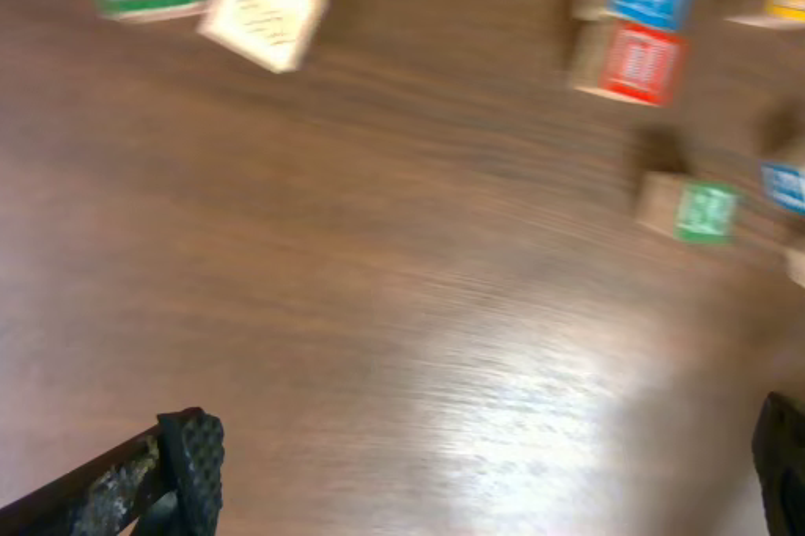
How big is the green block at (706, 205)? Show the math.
Real size ~ 3.1 cm
Edges: (702, 242), (710, 183)
Size in pixels = sqrt((710 - 702)**2 + (242 - 183)**2) = 60 px
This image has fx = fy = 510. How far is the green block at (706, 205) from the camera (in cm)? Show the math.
Distance from the camera = focal length * real size / size in pixels = 510 * 3.1 / 60 = 26.4 cm
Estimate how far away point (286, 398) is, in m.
0.266
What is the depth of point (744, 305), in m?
0.335
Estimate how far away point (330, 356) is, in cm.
26.5
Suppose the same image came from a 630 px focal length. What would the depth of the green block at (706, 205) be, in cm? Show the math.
Distance from the camera = focal length * real size / size in pixels = 630 * 3.1 / 60 = 32.5 cm
